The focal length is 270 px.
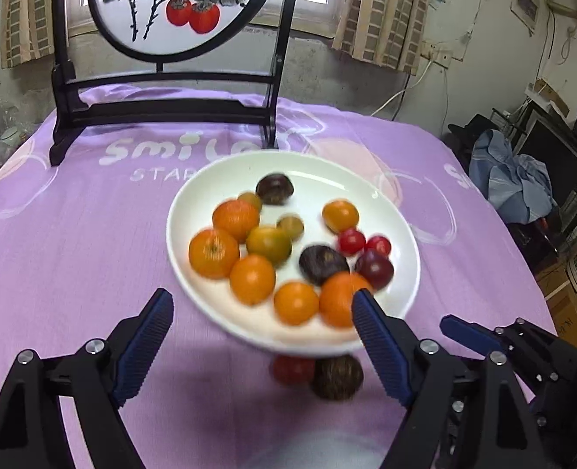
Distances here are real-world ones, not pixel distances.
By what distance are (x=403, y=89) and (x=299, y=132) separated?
0.830 meters

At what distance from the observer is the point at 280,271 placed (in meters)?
0.249

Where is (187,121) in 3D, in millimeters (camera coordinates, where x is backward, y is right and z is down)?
(-361, -152, -173)

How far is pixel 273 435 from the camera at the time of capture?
0.155m

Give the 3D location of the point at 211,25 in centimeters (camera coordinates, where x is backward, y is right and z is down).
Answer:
(-24.2, -8.6, -25.5)

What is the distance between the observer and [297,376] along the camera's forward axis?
171mm

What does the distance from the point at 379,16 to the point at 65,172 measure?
0.892 meters

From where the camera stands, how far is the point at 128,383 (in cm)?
6.2

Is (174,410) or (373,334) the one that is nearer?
(373,334)

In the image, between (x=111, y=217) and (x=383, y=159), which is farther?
(x=383, y=159)

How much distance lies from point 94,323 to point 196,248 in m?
0.113

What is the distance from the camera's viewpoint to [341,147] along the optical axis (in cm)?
41.2

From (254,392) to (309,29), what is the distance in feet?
3.383

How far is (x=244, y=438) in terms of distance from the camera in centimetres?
14.9

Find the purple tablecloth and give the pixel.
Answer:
(48, 267)

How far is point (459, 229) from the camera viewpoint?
1.150 ft

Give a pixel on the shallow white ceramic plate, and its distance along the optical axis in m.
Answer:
(405, 237), 0.283 m

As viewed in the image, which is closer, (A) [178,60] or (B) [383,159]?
(A) [178,60]

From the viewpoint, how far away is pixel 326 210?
285mm
